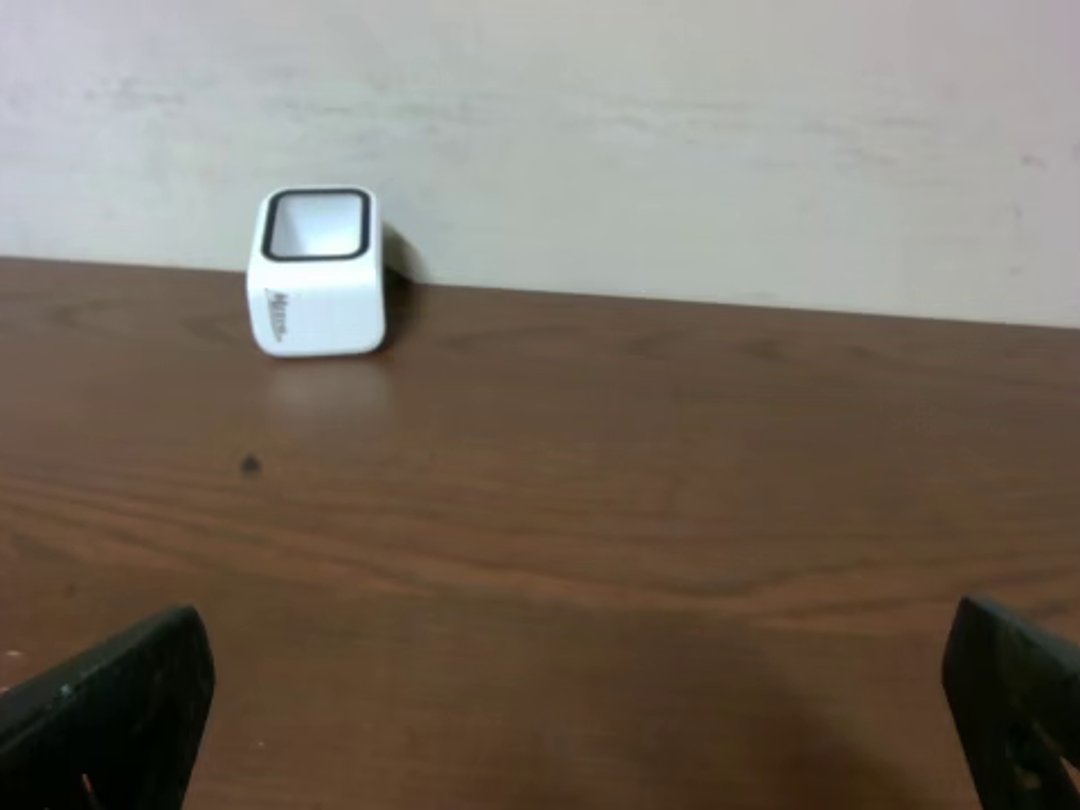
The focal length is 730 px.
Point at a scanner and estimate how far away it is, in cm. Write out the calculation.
Position in the image: (320, 271)
Edge pixels: (248, 272), (381, 272)
Span in the image = 381 - 248 = 133 px
Actual span: about 8.5 cm
Distance from the camera = focal length * actual span / span in the image = 730 * 8.5 / 133 = 46.7 cm
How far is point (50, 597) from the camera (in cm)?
31.7
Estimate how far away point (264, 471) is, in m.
0.397
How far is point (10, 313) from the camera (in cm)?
55.3
